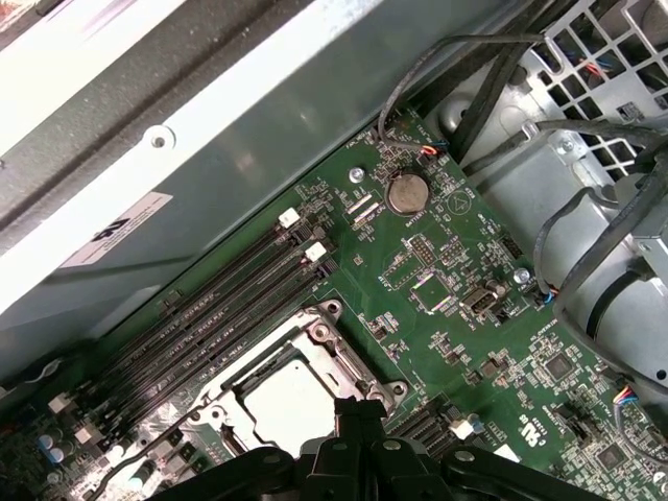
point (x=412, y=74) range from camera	17.0 cm
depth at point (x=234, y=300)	21.4 cm
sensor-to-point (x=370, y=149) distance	21.2 cm
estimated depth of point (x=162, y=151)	6.5 cm
